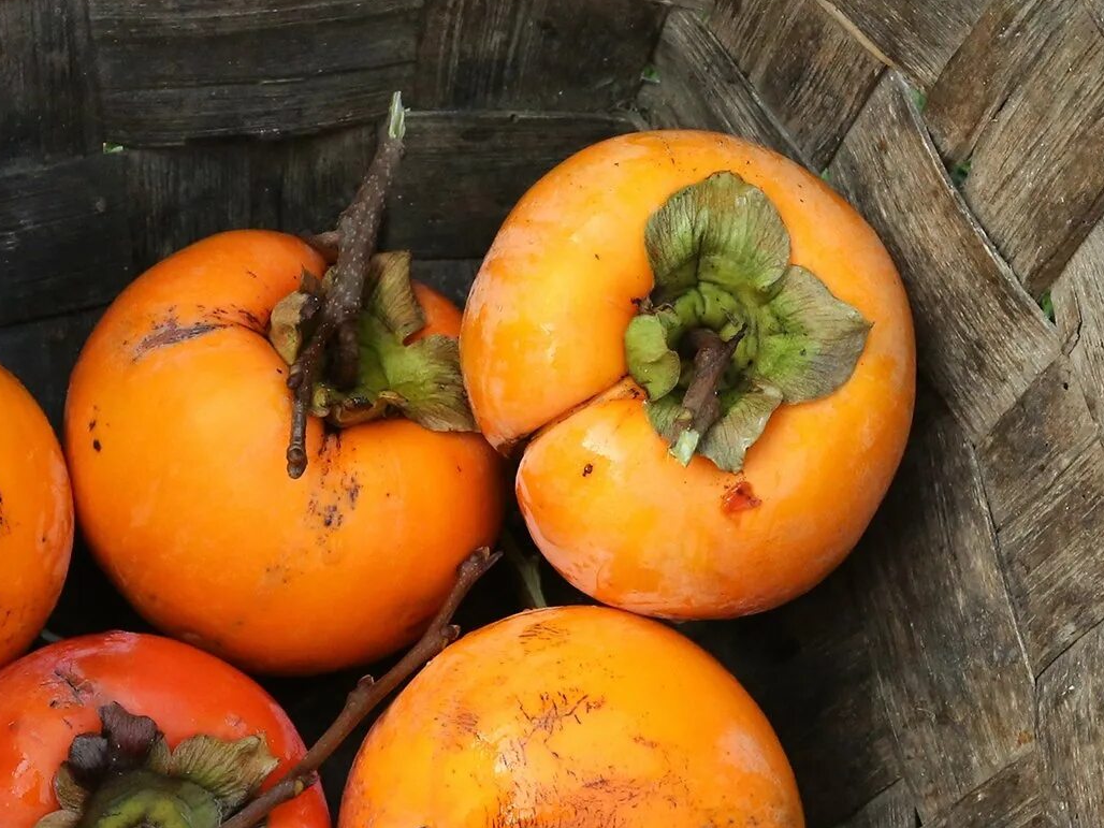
- How far does the camera sit from the persimmon calyx seen at (732,322) (mm)? Answer in JSON.
- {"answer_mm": 565}
- Depth estimate for the persimmon seen at (281,474), please. I need it in mm. Answer in JSON.
- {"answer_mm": 584}
- How far are the persimmon calyx seen at (732,322) and the persimmon seen at (281,474) from each other (mm)? Answer in JSON.
- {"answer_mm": 73}
- How far off is the spot at pixel (52,722) from the spot at pixel (18,794) (mm)? Answer in JSON.
- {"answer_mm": 12}
- Estimate, in the real 3D scene, the distance from the spot at pixel (198,391) to the spot at pixel (703,236). I need it in mm. Answer in JSON.
- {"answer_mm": 81}
- Let me know the depth of the spot at pixel (52,722). I need it in mm. Answer in JSON.
- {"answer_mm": 579}
